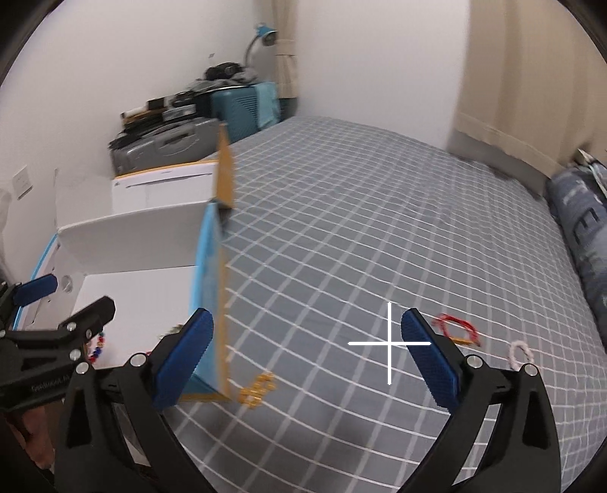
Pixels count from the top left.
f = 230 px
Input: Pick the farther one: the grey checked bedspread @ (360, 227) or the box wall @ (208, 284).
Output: grey checked bedspread
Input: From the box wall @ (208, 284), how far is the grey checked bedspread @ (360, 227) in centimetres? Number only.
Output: 36
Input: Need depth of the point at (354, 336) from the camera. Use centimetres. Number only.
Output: 30
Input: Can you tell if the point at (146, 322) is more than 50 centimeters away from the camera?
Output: No.
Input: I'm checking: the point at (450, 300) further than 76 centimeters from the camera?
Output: No.
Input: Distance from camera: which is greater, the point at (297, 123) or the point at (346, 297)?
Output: point at (297, 123)
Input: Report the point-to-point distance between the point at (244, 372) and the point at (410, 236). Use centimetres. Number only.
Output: 43
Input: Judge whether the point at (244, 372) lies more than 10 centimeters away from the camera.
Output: Yes.
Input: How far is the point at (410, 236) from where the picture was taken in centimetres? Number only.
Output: 49
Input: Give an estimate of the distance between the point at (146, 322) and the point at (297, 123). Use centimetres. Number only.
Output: 110
